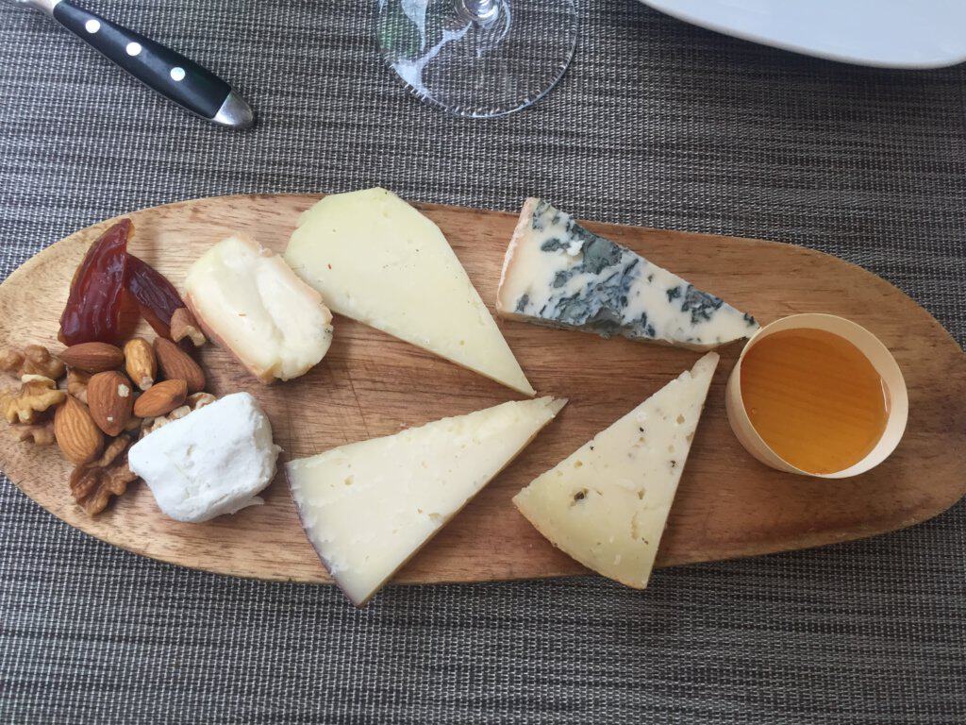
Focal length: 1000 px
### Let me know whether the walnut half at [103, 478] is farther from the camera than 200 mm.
yes

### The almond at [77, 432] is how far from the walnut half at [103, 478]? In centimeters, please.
1.8 cm

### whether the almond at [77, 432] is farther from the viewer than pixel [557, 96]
no

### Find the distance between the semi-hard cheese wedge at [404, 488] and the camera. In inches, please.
13.3 in

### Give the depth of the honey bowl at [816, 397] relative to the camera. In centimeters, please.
33.7 cm

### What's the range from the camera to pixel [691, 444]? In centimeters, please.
34.3 cm

